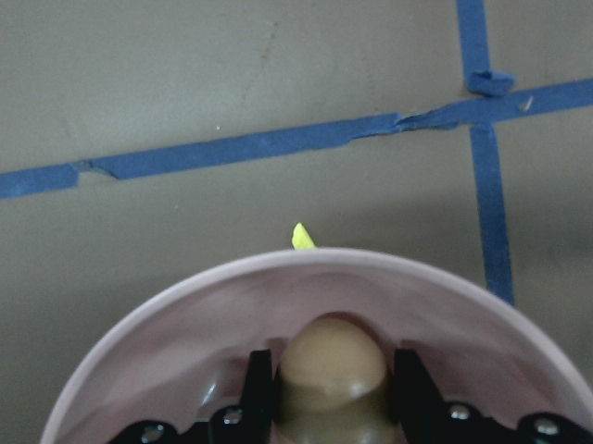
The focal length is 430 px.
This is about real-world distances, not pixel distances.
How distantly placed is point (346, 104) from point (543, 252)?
0.095 metres

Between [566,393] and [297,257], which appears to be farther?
[297,257]

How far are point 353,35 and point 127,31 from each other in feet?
0.281

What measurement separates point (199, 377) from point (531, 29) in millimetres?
176

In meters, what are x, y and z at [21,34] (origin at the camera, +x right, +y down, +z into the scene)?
(-0.108, -0.072, 0.165)

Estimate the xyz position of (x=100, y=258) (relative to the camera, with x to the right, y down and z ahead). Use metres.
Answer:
(-0.081, 0.015, 0.172)

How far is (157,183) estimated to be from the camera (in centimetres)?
16.8

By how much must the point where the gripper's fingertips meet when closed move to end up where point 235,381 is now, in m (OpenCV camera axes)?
(-0.036, 0.002, 0.002)

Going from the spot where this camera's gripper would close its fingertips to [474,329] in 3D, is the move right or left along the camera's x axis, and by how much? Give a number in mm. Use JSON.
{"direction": "right", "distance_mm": 42}

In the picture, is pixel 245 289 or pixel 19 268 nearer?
pixel 245 289

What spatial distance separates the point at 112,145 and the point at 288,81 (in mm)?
73

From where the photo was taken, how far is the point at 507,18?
0.157 meters

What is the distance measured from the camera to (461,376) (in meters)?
0.147

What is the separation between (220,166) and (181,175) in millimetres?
16

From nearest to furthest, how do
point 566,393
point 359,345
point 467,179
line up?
point 566,393
point 359,345
point 467,179

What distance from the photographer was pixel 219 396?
16.2 centimetres

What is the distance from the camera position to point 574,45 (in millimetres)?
157

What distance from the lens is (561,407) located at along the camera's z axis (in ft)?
0.385

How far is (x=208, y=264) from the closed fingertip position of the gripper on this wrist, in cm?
6.4

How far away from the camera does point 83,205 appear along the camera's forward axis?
171mm

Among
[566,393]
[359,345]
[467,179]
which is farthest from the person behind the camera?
[467,179]

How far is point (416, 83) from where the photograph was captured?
160mm

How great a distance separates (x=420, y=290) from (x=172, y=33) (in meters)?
0.130

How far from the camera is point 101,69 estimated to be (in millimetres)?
165

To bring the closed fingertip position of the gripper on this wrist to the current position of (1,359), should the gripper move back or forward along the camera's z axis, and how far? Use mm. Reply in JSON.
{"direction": "forward", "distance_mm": 19}

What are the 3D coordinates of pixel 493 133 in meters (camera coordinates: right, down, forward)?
(0.073, -0.033, 0.161)
